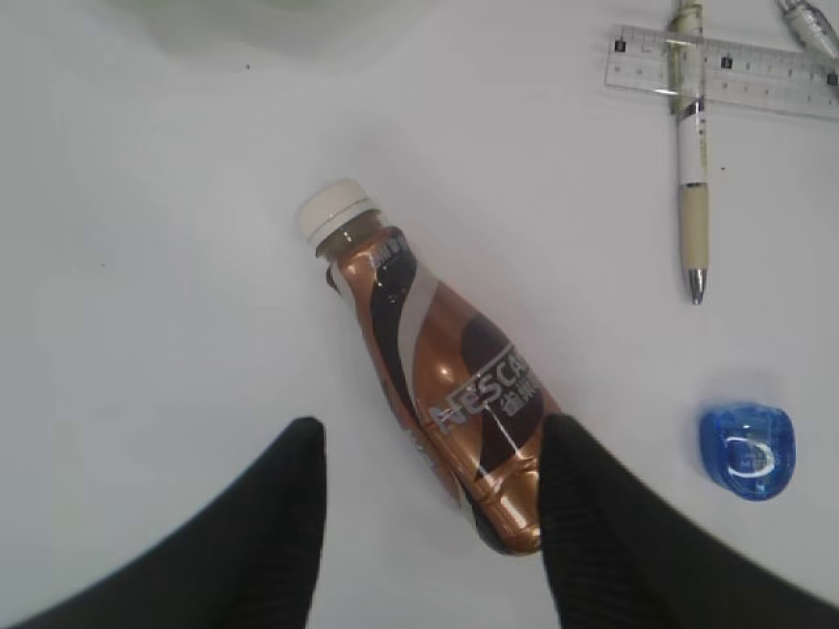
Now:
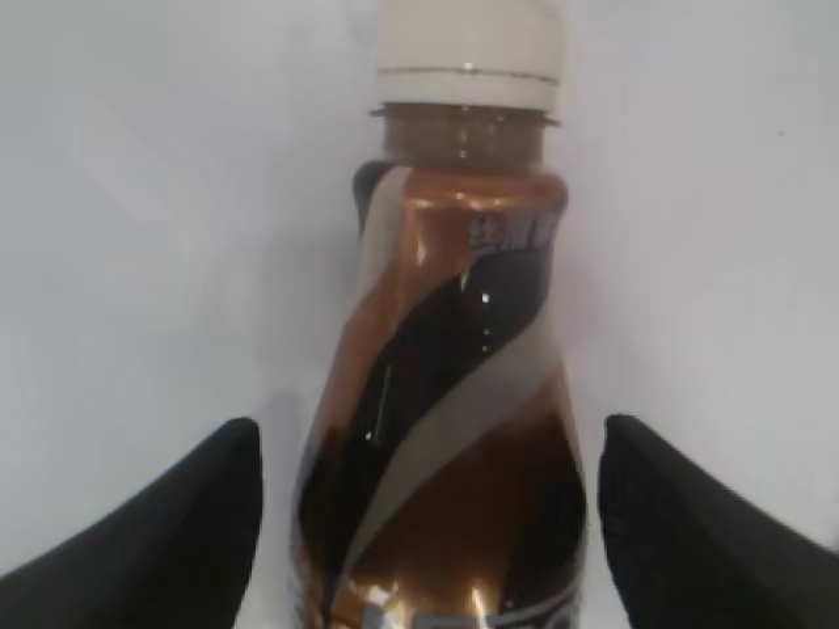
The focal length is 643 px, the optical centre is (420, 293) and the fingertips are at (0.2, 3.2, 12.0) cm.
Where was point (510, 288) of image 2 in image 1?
[398, 271]
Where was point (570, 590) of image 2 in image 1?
[504, 352]
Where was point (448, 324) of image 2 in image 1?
[385, 297]
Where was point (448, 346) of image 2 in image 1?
[391, 303]
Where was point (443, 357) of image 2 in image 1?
[392, 307]
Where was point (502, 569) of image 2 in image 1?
[461, 360]
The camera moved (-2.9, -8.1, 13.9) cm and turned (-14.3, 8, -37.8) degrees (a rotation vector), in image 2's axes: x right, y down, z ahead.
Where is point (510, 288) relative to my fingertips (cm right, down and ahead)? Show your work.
Match in image 1: (398, 271)
Lens distortion: small
With the camera's turn undone = (398, 271) rotated by (14.3, -8, 37.8) degrees = (383, 77)
Parallax in y = 77 − 288 = -211 px
Pixels from centre = 77 − 293 = -216 px
Depth = (focal length × move down − pixels from centre × move ahead) / parallax = (643 × (-8.1) − (-216) × 13.9) / (-211) = (-5208.3 − (-3002.4)) / (-211) = -2205.9 / (-211) = 10.5 cm
Right of the camera = (x − centre x) × depth / focal length = (510 − 420) × 10.5 / 643 = 1.5 cm
Down from the camera = (y − centre y) × depth / focal length = (288 − 293) × 10.5 / 643 = -0.1 cm
Offset = (right, down, depth) − fingertips = (1.5, -0.1, 10.5) − (0.2, 3.2, 12.0) = (1.3, -3.3, -1.5) cm
Between the fingers? no
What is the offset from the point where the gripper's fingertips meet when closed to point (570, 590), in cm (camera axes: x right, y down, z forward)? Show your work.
Match in image 1: (504, 352)
Lens distortion: small
With the camera's turn undone = (504, 352) rotated by (14.3, -8, 37.8) degrees = (418, 212)
Parallax in y = 212 − 590 = -378 px
Pixels from centre = 212 − 293 = -81 px
Depth = (focal length × move down − pixels from centre × move ahead) / parallax = (643 × (-8.1) − (-81) × 13.9) / (-378) = (-5208.3 − (-1125.9)) / (-378) = -4082.4 / (-378) = 10.8 cm
Right of the camera = (x − centre x) × depth / focal length = (570 − 420) × 10.8 / 643 = 2.5 cm
Down from the camera = (y − centre y) × depth / focal length = (590 − 293) × 10.8 / 643 = 5.0 cm
Offset = (right, down, depth) − fingertips = (2.5, 5.0, 10.8) − (0.2, 3.2, 12.0) = (2.3, 1.8, -1.2) cm
Between the fingers? maybe
